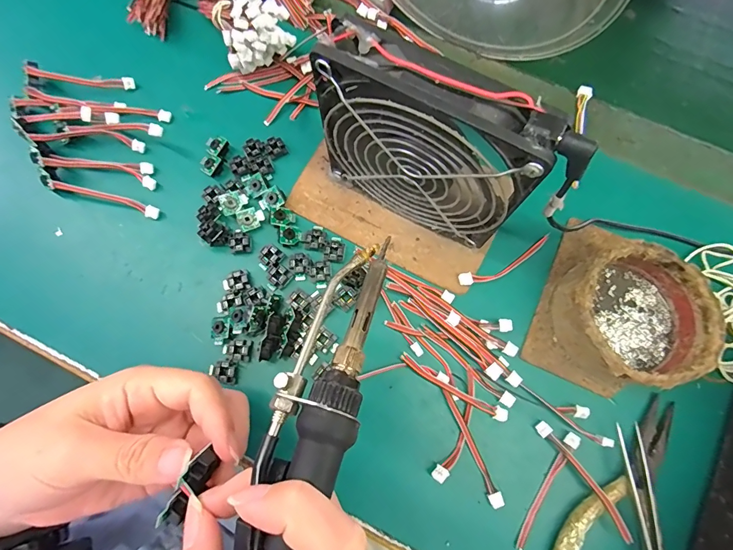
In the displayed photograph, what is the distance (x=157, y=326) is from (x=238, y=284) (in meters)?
0.06

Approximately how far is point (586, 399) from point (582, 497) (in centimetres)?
5.8

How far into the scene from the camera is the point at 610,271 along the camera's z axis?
27.5cm

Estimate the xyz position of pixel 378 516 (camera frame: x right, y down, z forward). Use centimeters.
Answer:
(0.7, 14.8, 24.1)

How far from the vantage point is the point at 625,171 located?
295 mm

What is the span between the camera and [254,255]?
0.28 metres

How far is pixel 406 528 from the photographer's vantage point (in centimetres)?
24.0

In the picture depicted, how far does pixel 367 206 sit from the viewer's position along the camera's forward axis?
0.944 feet

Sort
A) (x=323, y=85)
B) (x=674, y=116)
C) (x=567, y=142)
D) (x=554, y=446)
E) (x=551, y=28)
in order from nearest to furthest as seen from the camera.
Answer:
(x=567, y=142)
(x=323, y=85)
(x=554, y=446)
(x=551, y=28)
(x=674, y=116)

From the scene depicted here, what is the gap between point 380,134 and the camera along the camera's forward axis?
20.6 cm

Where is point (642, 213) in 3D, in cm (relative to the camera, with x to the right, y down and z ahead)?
(20.3, -4.6, 29.1)

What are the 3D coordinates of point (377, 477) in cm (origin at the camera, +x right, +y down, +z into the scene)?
(0.7, 12.7, 24.8)

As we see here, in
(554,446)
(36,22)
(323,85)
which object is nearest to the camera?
(323,85)

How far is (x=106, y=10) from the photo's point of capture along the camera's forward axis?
38.9 centimetres

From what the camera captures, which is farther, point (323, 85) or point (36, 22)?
point (36, 22)

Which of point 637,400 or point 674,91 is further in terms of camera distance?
point 674,91

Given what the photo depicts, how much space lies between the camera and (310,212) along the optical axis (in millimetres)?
287

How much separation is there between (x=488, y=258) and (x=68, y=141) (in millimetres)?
322

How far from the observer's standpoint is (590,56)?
0.33 m

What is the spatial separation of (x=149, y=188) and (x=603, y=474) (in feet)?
1.19

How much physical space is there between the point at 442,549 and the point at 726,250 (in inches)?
10.90

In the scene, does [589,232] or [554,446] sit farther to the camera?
[589,232]

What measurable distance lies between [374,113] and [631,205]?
0.719 ft
